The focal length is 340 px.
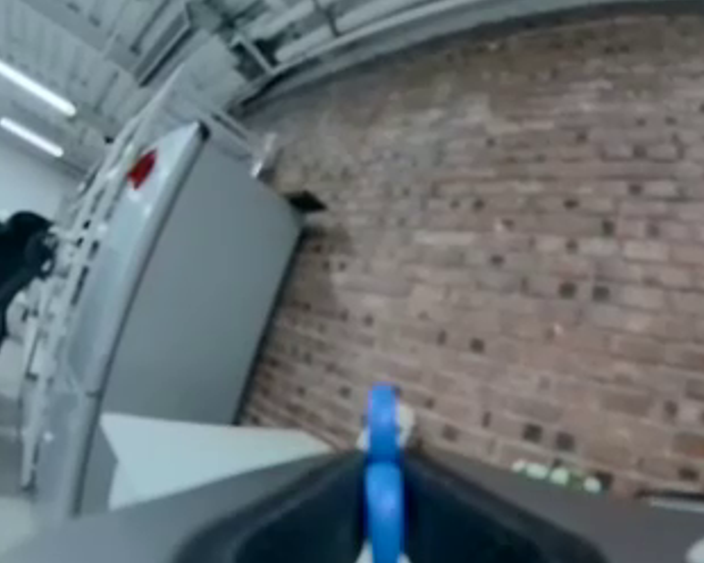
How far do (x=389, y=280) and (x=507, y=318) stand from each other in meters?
0.389

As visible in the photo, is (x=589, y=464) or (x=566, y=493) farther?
(x=589, y=464)

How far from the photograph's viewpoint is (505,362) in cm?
76.3

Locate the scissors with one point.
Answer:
(380,484)

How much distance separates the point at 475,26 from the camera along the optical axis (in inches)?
50.00

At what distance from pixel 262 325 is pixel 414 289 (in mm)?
584

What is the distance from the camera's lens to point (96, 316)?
2.978 ft

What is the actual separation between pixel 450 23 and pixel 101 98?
396.0 cm

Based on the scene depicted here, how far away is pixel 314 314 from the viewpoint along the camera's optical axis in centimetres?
120.3

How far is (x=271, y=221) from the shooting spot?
1207 mm

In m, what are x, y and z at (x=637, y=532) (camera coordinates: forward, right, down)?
(0.039, 0.048, 0.044)

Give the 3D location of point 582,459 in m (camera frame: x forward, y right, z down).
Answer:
(0.585, 0.483, 0.381)

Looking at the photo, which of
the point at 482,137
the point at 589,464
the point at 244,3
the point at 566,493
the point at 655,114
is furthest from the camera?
the point at 244,3

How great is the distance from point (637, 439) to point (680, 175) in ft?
2.129

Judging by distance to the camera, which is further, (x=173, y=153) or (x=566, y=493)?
(x=173, y=153)

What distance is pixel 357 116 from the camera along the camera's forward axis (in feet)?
4.912

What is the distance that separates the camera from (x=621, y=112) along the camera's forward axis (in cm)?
76.8

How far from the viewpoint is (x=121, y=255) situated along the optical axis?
926mm
